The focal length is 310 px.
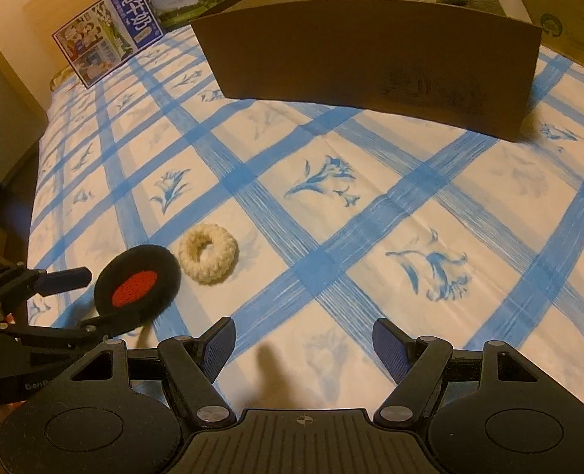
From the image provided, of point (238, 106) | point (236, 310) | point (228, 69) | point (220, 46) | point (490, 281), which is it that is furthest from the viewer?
point (238, 106)

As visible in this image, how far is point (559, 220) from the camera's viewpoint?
17.3 centimetres

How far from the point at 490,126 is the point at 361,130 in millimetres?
121

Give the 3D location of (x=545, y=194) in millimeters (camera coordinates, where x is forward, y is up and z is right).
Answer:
(187, 37, 201)

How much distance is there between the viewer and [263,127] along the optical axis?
311mm

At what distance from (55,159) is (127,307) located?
0.476 metres

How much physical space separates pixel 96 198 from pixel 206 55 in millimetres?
219

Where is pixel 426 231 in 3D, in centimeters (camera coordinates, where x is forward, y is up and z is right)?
(20.1, 0.4, 9.2)

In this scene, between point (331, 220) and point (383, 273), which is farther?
point (331, 220)

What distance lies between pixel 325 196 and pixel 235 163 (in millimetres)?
101

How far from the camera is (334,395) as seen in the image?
16.2 cm

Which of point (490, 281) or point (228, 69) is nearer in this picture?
point (490, 281)

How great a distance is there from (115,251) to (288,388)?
8.43 inches

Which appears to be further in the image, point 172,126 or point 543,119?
point 172,126

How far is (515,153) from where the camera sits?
21.5 centimetres

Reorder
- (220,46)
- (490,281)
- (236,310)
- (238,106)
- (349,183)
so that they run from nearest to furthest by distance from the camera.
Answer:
(490,281)
(236,310)
(349,183)
(220,46)
(238,106)

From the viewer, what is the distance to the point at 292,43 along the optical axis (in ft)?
0.841

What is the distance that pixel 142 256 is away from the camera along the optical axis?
244 mm

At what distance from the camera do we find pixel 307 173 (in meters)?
0.258

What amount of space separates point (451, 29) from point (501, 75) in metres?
0.054

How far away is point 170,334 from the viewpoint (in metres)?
0.210

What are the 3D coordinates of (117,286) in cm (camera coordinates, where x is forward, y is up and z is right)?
(23.4, -4.1, -14.9)

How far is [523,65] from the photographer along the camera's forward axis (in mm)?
160
